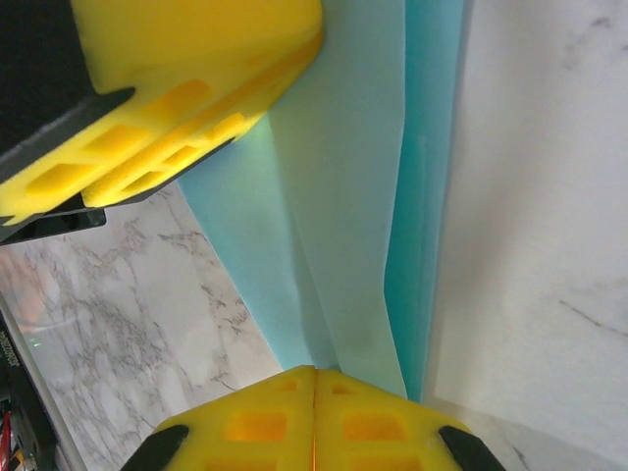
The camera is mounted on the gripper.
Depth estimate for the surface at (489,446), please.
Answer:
About 2.8 in.
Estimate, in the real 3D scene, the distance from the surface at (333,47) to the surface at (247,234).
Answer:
About 2.0 in.
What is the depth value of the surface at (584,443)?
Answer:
About 2.4 in.
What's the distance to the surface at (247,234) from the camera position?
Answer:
About 4.1 in.
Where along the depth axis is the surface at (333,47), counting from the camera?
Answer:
About 2.9 in.
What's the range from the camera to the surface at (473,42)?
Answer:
About 2.4 in.
